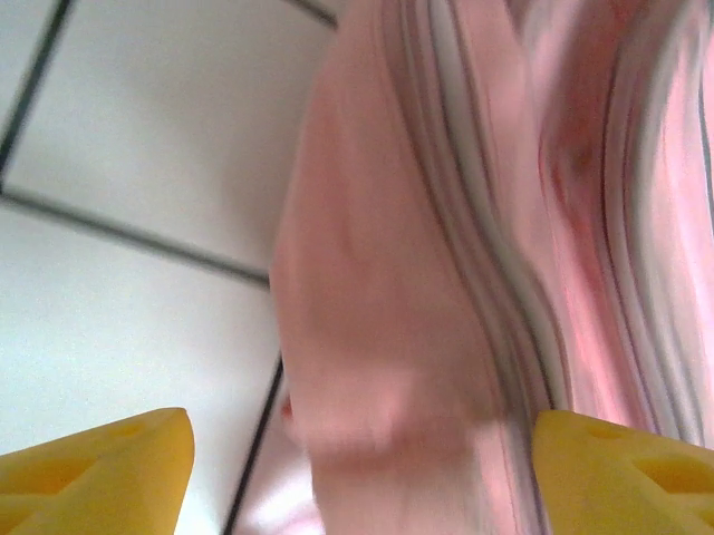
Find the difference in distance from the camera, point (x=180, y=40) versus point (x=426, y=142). 3.6 centimetres
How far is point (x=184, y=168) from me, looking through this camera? 14.4 centimetres
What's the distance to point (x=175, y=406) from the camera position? 14.8 centimetres
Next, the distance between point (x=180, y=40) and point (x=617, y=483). 16.2 centimetres
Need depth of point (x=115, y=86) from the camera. 13.4 centimetres
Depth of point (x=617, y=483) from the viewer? 6.6 centimetres
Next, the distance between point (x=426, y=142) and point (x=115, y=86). 9.9 centimetres
